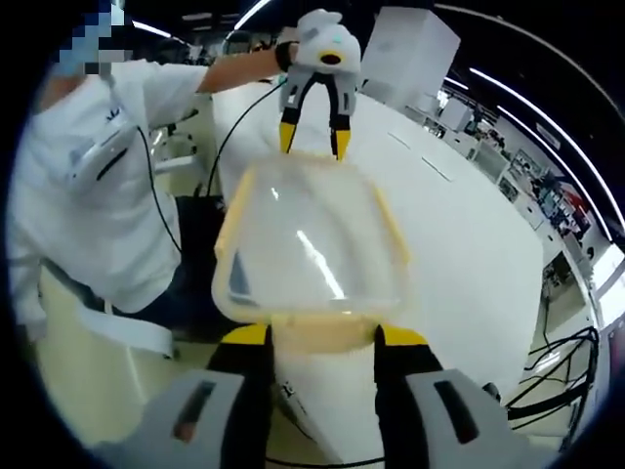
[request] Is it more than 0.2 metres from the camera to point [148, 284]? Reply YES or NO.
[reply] YES
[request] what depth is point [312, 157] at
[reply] 24.2 centimetres
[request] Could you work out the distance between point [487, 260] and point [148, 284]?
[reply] 69.4 centimetres
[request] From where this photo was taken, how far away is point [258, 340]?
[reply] 8.5 centimetres
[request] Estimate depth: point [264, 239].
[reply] 15.3 centimetres
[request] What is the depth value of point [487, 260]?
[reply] 31.3 centimetres
